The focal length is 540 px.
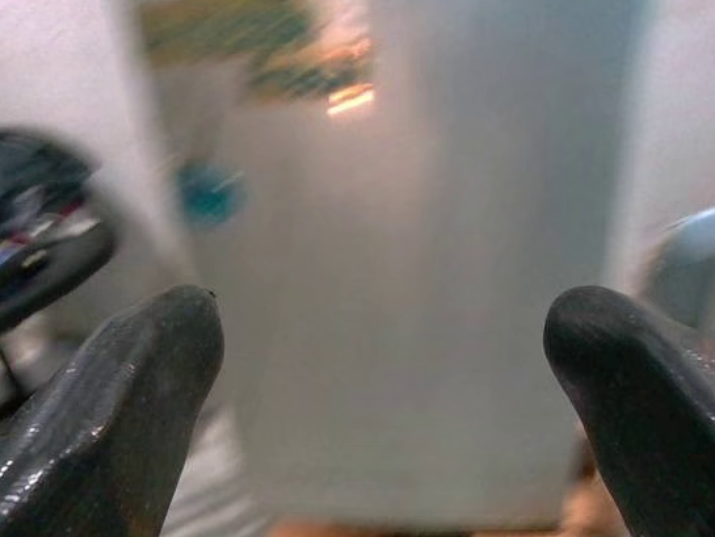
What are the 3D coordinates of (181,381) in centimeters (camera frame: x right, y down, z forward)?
(-2.8, 1.8, 8.4)

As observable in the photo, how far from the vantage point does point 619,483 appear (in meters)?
0.08

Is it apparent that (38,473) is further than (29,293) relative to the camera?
No

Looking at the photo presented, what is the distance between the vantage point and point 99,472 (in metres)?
0.06

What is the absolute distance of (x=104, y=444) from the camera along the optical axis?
0.06 metres

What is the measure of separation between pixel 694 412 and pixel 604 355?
22 mm

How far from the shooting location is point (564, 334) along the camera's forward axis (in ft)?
0.32

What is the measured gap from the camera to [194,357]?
90 mm

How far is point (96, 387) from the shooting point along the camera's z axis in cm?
6.4

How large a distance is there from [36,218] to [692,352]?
1.21 meters

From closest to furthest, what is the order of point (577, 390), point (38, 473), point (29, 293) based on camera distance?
1. point (38, 473)
2. point (577, 390)
3. point (29, 293)

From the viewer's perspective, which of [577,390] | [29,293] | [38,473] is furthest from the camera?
[29,293]

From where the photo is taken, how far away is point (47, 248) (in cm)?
103.1

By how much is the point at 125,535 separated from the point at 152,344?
0.080 ft

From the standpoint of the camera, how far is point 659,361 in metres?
0.07

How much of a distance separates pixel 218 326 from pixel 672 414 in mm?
77

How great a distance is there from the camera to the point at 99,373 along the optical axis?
2.60 inches

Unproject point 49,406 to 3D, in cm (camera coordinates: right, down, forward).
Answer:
(-3.6, 1.6, 6.2)

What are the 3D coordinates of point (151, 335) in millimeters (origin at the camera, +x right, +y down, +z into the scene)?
(-29, 9, 74)

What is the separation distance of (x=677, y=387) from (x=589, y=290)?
0.097ft

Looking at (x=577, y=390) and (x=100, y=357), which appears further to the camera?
(x=577, y=390)

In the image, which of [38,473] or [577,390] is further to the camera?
[577,390]
